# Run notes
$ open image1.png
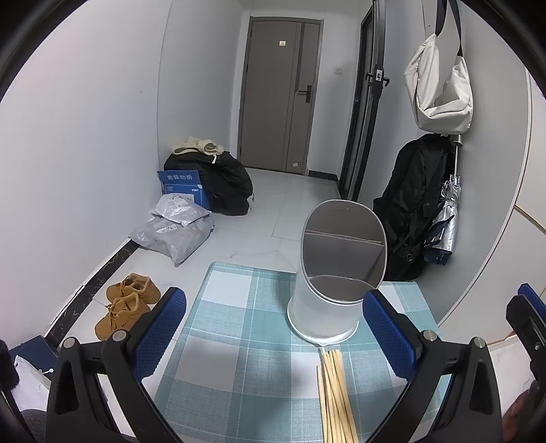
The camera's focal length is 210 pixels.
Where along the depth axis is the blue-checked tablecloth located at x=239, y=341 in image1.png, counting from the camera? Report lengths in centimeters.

It's roughly 26.4 cm from the lens.

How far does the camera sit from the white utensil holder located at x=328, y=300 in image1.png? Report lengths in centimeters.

Roughly 21.8 cm from the viewpoint.

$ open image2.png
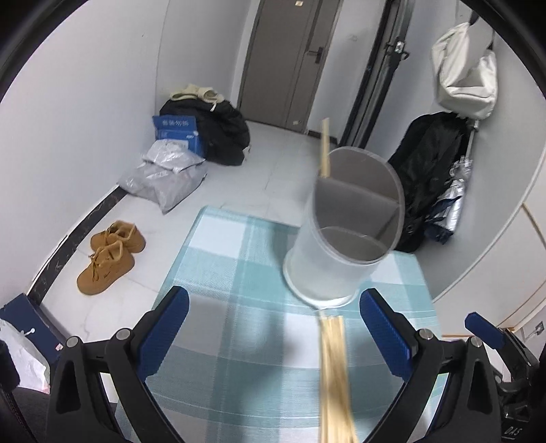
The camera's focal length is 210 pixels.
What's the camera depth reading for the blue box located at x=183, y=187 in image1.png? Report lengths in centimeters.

Its depth is about 117.8 cm.

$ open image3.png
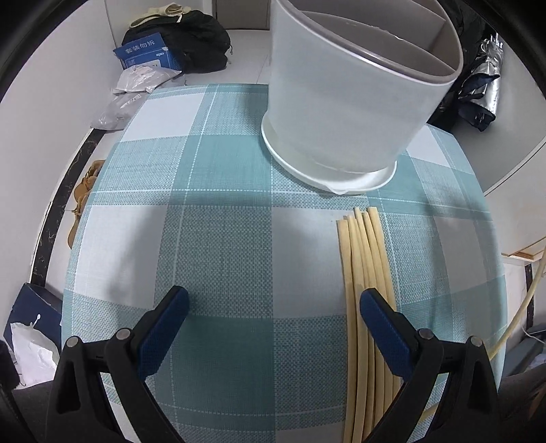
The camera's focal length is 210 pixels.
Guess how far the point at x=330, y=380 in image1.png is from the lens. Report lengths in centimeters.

Around 21.7 cm.

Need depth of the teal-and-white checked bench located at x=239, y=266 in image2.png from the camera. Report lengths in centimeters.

I'd say 28.5 cm.

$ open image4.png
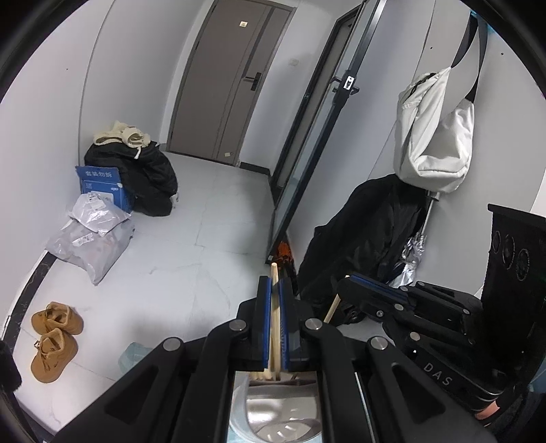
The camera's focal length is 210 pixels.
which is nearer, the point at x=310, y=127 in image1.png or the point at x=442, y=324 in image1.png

The point at x=442, y=324 in image1.png is nearer.

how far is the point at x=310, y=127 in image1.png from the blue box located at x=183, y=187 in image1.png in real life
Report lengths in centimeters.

Roughly 166.4 cm in a straight line.

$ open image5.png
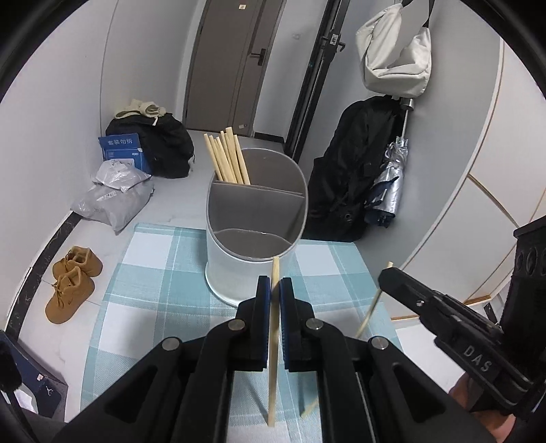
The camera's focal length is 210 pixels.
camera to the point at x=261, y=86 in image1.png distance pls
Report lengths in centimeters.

Approximately 197.9 cm.

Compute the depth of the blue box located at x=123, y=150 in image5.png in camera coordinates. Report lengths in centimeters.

About 90.7 cm from the camera.

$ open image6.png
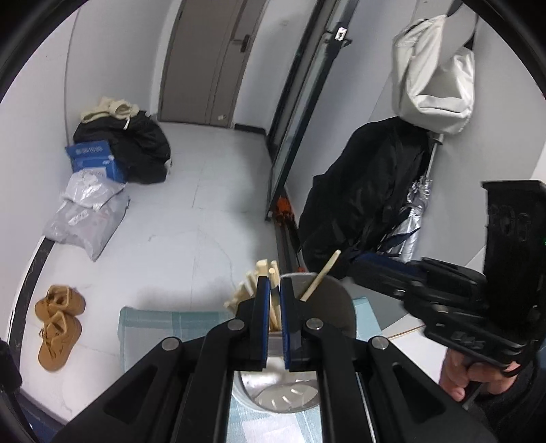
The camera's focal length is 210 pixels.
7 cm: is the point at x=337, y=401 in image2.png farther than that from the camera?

Yes.

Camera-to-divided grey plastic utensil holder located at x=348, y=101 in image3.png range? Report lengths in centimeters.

It's about 7.6 cm away.

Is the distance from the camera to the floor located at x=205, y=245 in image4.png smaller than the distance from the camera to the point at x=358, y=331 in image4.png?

No.

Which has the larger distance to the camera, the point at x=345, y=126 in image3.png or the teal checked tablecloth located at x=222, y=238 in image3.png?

That's the teal checked tablecloth located at x=222, y=238 in image3.png.

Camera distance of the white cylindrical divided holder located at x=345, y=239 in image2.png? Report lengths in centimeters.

It's about 20.8 cm away.

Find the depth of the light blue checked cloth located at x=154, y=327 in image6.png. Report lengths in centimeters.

I'd estimate 24.3 cm.

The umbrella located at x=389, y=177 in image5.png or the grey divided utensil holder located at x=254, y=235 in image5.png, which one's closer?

Should be the grey divided utensil holder.

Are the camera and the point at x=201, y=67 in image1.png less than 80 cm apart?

No.

